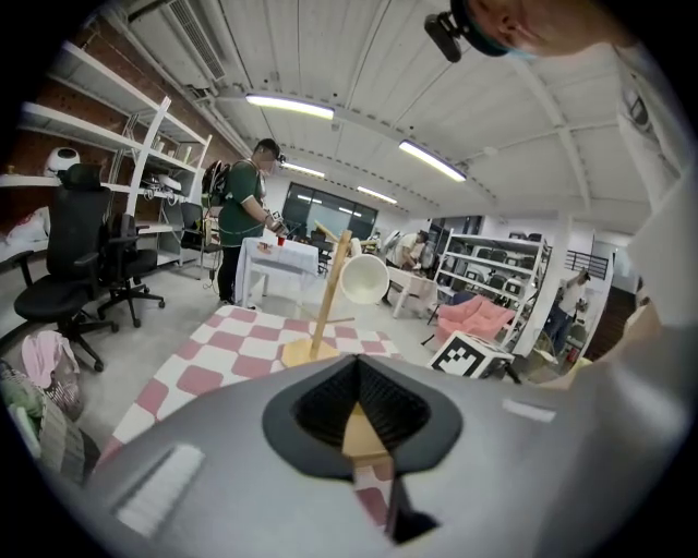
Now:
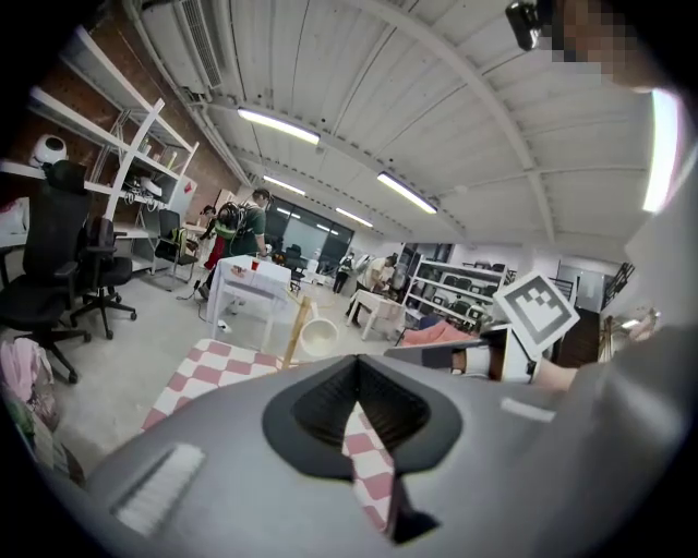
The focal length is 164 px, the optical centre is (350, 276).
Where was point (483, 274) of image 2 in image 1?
[519, 244]
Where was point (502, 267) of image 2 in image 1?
[538, 237]
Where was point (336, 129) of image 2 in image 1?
[350, 102]
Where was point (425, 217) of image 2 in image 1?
[453, 187]
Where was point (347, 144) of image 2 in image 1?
[363, 116]
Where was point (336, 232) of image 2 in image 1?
[359, 214]
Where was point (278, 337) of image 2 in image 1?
[309, 311]
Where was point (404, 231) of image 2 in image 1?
[430, 206]
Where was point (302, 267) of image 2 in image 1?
[328, 250]
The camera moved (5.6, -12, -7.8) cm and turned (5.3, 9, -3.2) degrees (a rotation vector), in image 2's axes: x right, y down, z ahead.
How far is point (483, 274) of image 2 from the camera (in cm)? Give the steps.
In image 1: (519, 244)
Lens distortion: too large to triangulate
Estimated depth ≈ 228.9 cm
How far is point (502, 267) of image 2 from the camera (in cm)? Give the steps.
In image 1: (538, 237)
Lens distortion: too large to triangulate
Estimated depth ≈ 208.7 cm
